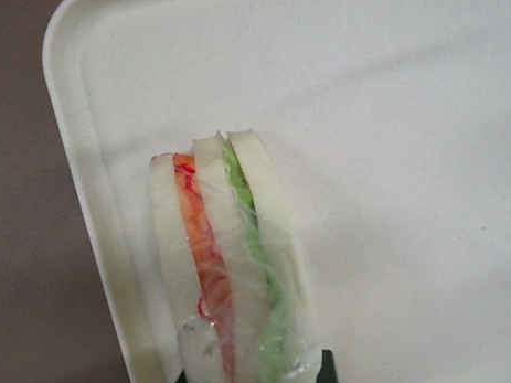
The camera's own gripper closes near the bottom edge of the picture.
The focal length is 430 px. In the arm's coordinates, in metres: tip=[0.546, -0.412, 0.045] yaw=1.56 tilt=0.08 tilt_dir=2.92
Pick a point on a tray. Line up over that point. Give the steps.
Tray: pixel (446, 113)
Where the gripper would land: (264, 371)
Gap right in the picture ≈ 0.083 m
Gap up in the picture ≈ 0.104 m
Picture right, in the arm's axes = (cos(yaw), sin(yaw)) = (cos(1.56), sin(1.56)) = (0.011, 1.000)
Picture up, in the arm's axes = (-sin(yaw), cos(yaw)) = (-1.000, 0.011)
Move = gap right · picture right + gap up · picture up = 0.083 · (0.011, 1.000) + 0.104 · (-1.000, 0.011) = (-0.103, 0.084) m
New position = tip + move = (0.546, -0.412) + (-0.103, 0.084) = (0.443, -0.328) m
Distance to move = √((-0.103)² + 0.084²) = 0.133 m
Already lined up (within 0.02 m)? 0.133 ≥ 0.02, so no
